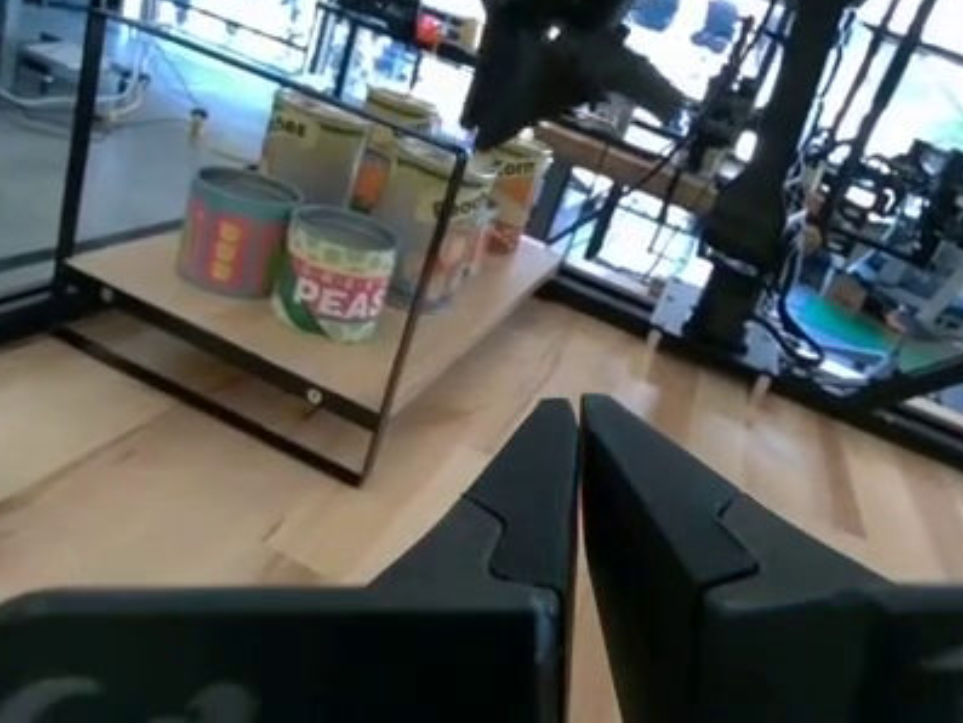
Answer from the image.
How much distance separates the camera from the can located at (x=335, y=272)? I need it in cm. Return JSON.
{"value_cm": 42.6}
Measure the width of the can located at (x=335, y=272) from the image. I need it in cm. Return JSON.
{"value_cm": 5.5}
